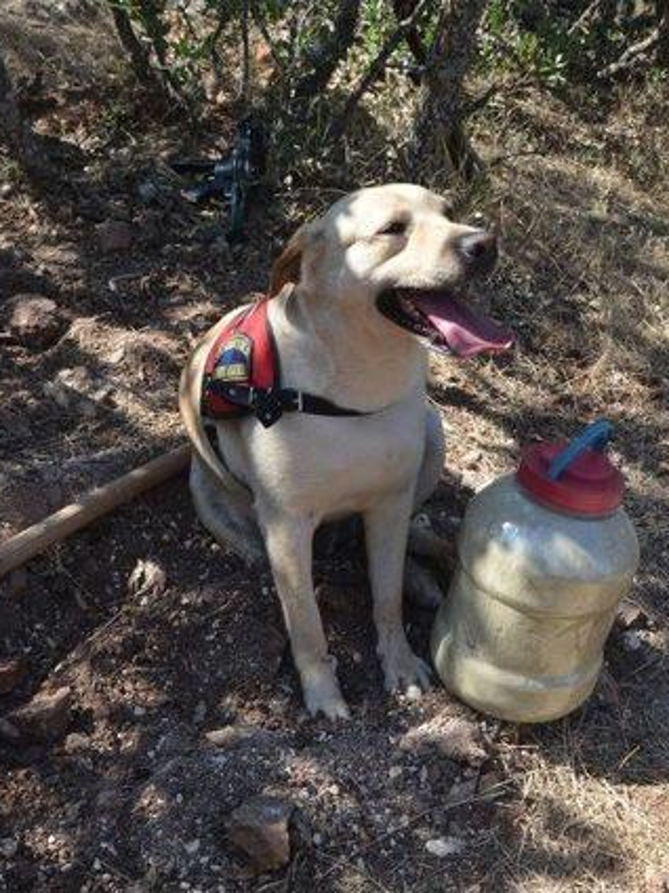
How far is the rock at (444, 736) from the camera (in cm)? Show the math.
Opposite edges: (404, 733), (490, 755)
Actual span ≈ 22.8 cm
Apparent span = √((490 − 404)² + (755 − 733)²) = 89 px
Focal length ≈ 1010 px
Distance from the camera = focal length × actual span ÷ apparent span = 1010 × 22.8 ÷ 89 = 258.7 cm
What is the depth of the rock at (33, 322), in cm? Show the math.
Opposite edges: (5, 322), (69, 322)
Actual span ≈ 23.4 cm
Apparent span = 69 − 5 = 64 px
Distance from the camera = focal length × actual span ÷ apparent span = 1010 × 23.4 ÷ 64 = 369.3 cm
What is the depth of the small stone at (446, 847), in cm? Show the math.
Opposite edges: (424, 847), (464, 847)
Actual span ≈ 9.5 cm
Apparent span = 464 − 424 = 40 px
Distance from the camera = focal length × actual span ÷ apparent span = 1010 × 9.5 ÷ 40 = 239.9 cm
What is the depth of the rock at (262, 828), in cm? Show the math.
Opposite edges: (263, 795), (263, 871)
Actual span ≈ 17.0 cm
Apparent span = 871 − 795 = 76 px
Distance from the camera = focal length × actual span ÷ apparent span = 1010 × 17.0 ÷ 76 = 225.9 cm
